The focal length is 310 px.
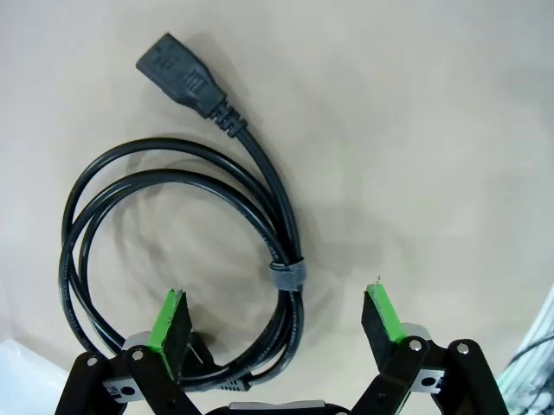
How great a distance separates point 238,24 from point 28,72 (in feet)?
0.533

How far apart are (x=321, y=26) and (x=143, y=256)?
172mm

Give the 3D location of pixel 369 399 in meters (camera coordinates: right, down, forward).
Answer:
(0.026, 0.052, 0.074)

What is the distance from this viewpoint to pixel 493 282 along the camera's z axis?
0.163 metres

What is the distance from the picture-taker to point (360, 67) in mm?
137

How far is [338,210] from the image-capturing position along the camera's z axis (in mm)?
163

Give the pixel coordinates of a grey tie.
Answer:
(286,275)

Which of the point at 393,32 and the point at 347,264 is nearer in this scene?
the point at 393,32

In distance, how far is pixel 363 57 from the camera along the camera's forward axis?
5.30 inches

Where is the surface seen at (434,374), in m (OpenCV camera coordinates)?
(0.056, 0.057, 0.090)

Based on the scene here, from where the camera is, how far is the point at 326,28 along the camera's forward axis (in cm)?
13.2

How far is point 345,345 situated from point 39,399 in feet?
1.497

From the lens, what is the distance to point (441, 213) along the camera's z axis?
15.5 centimetres

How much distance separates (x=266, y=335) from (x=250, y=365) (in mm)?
22

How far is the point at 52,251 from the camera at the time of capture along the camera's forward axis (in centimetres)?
20.7

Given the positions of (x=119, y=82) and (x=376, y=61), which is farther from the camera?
(x=119, y=82)

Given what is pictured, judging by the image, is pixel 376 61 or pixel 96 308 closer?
pixel 376 61

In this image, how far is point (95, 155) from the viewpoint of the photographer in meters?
0.172
